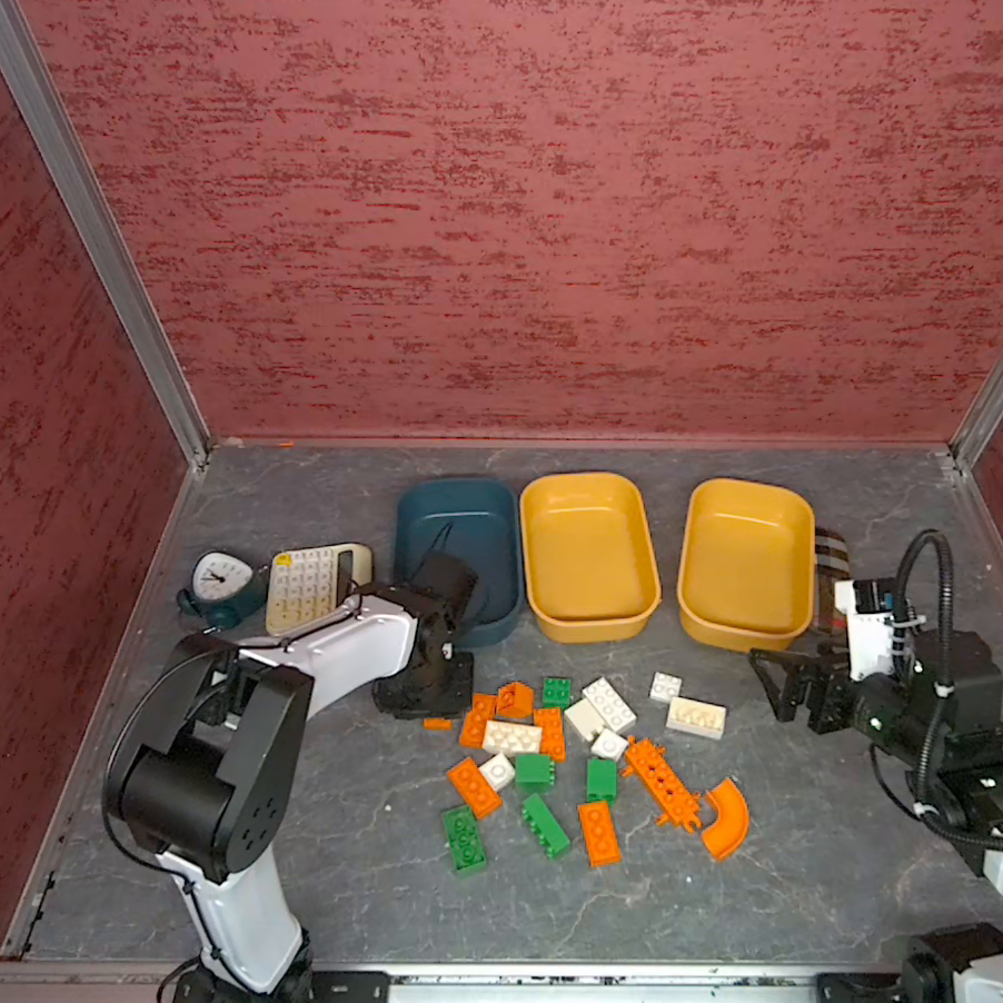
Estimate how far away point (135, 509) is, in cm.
110.8
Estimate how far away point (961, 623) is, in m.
1.057
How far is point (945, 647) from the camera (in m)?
0.604
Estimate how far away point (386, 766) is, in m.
0.915
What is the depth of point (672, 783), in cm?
88.7
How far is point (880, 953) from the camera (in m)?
0.796
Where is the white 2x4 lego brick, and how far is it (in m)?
(601, 705), 0.948 m
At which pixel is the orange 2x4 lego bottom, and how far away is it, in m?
(601, 844), 0.852 m
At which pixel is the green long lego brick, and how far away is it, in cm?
(546, 826), 84.6 cm
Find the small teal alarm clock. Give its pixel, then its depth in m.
(222, 592), 1.019 m
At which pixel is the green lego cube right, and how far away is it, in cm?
(601, 777), 87.9 cm
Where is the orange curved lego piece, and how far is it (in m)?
(727, 833), 0.861 m
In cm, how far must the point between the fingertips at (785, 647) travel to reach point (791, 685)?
10.3
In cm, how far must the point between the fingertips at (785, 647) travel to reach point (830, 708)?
10.6
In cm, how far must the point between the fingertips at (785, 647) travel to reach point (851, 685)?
10.7
